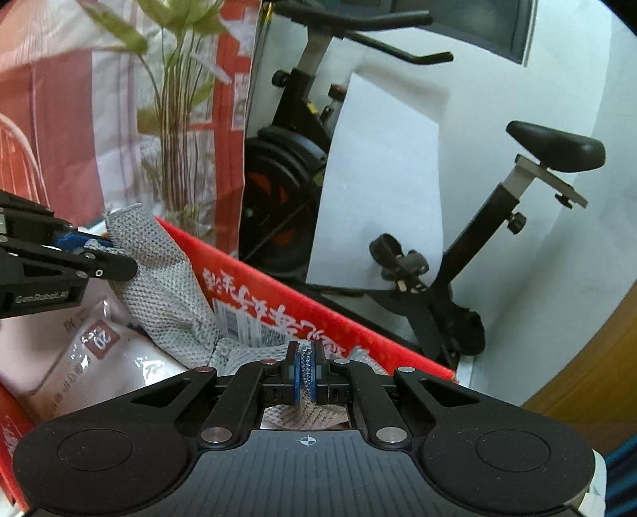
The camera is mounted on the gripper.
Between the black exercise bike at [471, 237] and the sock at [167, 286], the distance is 67 centimetres.
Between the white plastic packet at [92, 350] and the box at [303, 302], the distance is 18 centimetres.
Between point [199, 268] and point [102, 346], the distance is 11 centimetres.
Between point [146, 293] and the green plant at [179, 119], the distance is 48 centimetres.
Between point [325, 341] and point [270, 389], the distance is 12 centimetres.
